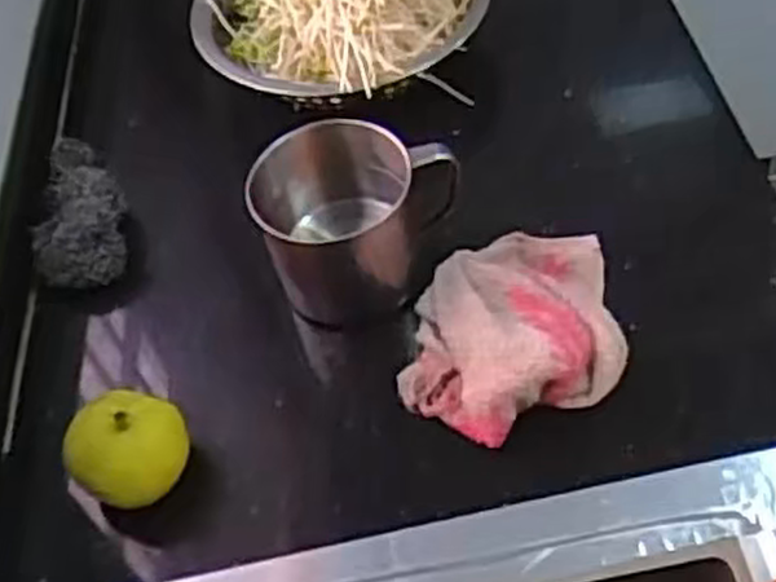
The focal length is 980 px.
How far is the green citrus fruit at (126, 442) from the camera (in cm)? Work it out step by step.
Edge pixels: (62, 449), (190, 449)
Actual size ≈ 8.2 cm
Apparent size = 190 - 62 = 128 px
Depth = focal length * actual size / apparent size = 980 * 8.2 / 128 = 62.8 cm
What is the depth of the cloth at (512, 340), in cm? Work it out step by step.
Edge pixels: (399, 372), (624, 372)
Actual size ≈ 15.5 cm
Apparent size = 624 - 399 = 225 px
Depth = focal length * actual size / apparent size = 980 * 15.5 / 225 = 67.5 cm
